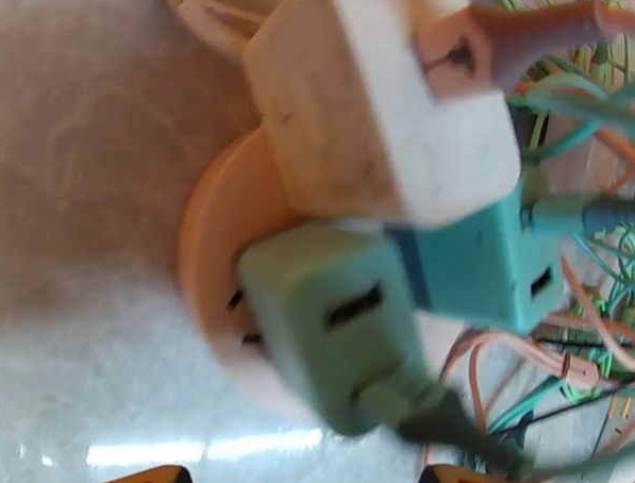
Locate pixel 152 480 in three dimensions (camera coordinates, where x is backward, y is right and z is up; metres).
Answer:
(-0.076, -0.033, -0.048)

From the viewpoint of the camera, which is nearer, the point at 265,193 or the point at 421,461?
the point at 265,193

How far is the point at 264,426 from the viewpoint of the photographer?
0.156 m

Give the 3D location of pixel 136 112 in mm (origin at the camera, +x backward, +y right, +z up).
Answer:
(-129, -57, 41)

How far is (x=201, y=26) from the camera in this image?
0.134m

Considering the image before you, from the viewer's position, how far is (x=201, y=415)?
14.5 centimetres

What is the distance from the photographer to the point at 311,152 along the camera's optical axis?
9.7cm

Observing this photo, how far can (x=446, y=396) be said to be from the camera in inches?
2.75

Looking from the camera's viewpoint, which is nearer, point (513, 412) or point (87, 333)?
point (87, 333)

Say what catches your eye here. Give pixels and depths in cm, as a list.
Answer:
- round peach socket (214, 267): 11.5 cm

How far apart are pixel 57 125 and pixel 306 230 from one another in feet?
0.285

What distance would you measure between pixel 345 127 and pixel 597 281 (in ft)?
0.797

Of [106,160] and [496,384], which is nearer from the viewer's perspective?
[106,160]

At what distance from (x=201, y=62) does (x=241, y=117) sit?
0.078ft

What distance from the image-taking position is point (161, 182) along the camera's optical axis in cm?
13.5

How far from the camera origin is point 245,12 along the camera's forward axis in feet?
0.461

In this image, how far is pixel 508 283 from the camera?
9.9 cm

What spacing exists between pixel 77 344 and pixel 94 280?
22 mm
